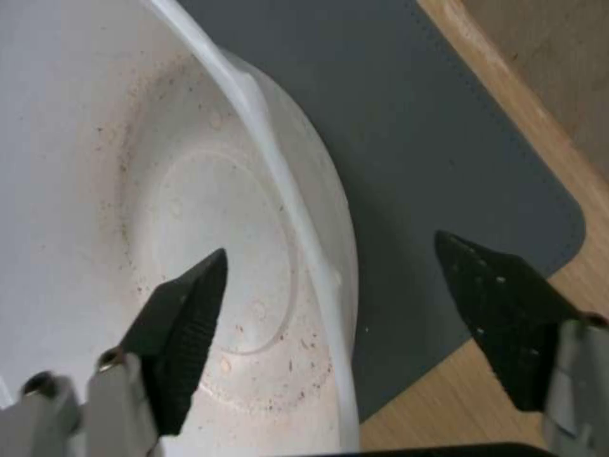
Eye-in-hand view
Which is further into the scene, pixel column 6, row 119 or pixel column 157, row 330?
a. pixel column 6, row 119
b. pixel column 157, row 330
a
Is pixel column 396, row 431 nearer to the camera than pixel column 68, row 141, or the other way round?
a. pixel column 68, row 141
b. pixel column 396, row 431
a
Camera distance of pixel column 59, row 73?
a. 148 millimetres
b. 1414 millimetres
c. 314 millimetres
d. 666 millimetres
a
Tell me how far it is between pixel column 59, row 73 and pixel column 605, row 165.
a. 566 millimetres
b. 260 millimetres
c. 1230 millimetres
b
